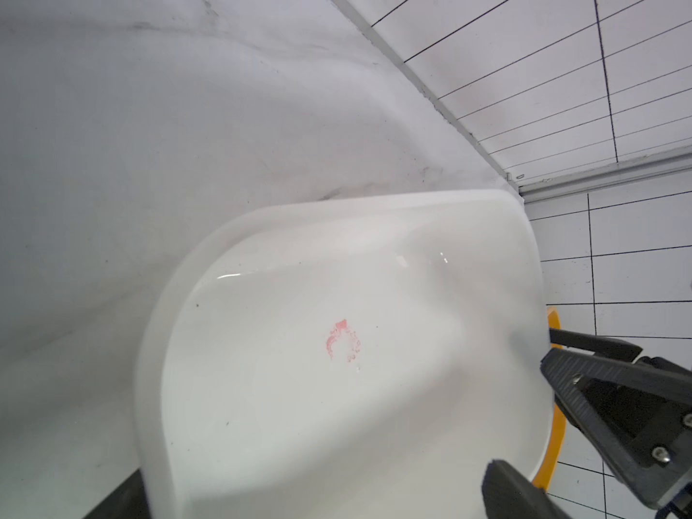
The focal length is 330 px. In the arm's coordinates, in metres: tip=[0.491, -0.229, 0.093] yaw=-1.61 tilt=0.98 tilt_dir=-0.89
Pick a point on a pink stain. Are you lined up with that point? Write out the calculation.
Pink stain: at (342, 329)
Going straight down, the gripper lands at: (203, 430)
Gap right in the image ≈ 0.081 m
Gap up in the image ≈ 0.040 m
Image right, in the arm's axes = (cos(yaw), sin(yaw)) = (cos(-1.61), sin(-1.61)) = (-0.039, -0.999)
Image up, in the arm's axes = (-sin(yaw), cos(yaw)) = (0.999, -0.039)
Move = gap right * image right + gap up * image up = 0.081 * (-0.039, -0.999) + 0.040 * (0.999, -0.039) = (0.037, -0.082) m
New position = tip + move = (0.491, -0.229) + (0.037, -0.082) = (0.528, -0.311) m
Distance to move = sqrt(0.037^2 + (-0.082)^2) = 0.090 m
Lined up (within 0.02 m)? 0.090 >= 0.02, so no
